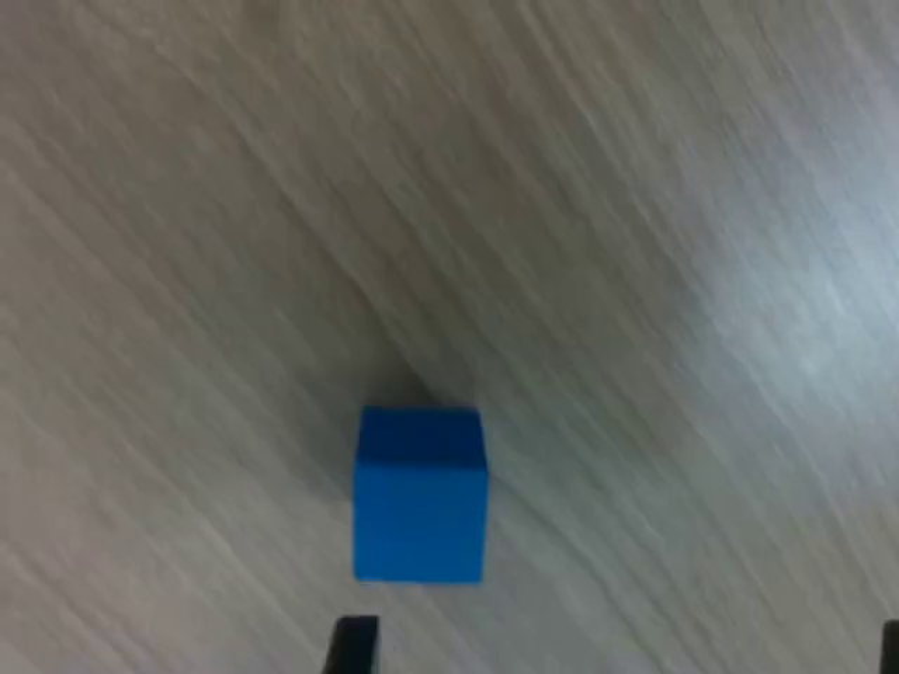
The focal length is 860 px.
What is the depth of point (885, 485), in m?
0.20
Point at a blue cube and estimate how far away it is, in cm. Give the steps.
Position in the image: (420, 493)
Endpoints: (420, 407), (420, 582)
Apparent size = 582 − 407 = 175 px
Real size ≈ 3.5 cm
Distance from the camera = focal length × real size / apparent size = 860 × 3.5 / 175 = 17.2 cm
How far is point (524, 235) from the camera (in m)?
0.17
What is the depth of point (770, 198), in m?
0.17
